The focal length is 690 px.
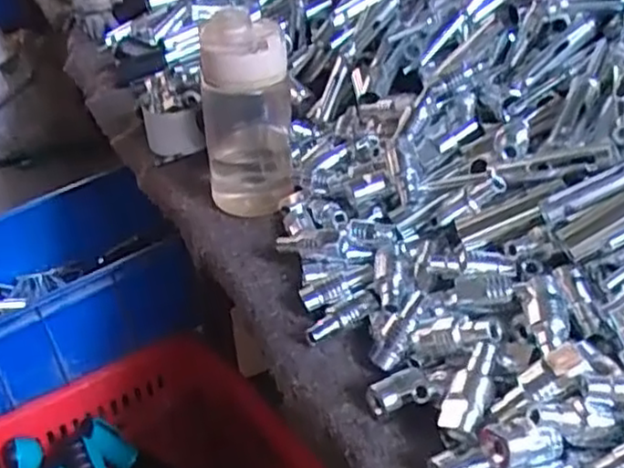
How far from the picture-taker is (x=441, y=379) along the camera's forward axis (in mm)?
387

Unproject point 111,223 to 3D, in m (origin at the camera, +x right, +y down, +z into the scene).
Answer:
(-0.332, -0.017, 1.127)

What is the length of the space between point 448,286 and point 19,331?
0.57m

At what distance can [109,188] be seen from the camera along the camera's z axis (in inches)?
43.01

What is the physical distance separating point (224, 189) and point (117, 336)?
421 millimetres

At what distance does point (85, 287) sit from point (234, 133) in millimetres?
345

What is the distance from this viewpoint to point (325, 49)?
72.1 centimetres

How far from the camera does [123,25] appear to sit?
1.01m

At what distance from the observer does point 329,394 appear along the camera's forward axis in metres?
0.42

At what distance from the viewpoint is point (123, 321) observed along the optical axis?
3.039ft

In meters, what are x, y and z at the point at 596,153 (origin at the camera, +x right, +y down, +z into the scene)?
(0.166, -0.047, 0.419)

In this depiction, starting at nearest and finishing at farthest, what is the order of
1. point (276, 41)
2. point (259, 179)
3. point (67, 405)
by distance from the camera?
point (276, 41)
point (259, 179)
point (67, 405)

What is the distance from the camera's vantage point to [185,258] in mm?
872

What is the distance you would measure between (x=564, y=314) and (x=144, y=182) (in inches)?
17.76

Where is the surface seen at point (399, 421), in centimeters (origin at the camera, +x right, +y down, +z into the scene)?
(4.9, 10.5, 39.8)

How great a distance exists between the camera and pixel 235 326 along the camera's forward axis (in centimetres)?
97.7

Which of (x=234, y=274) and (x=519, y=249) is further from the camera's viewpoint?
(x=234, y=274)

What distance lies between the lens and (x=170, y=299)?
91.2 centimetres

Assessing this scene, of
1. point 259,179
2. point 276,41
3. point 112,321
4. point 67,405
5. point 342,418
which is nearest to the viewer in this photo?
point 342,418

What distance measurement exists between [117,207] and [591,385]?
902 millimetres

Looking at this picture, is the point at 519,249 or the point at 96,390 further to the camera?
the point at 96,390

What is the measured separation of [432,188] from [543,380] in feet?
0.61

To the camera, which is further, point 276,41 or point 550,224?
point 276,41
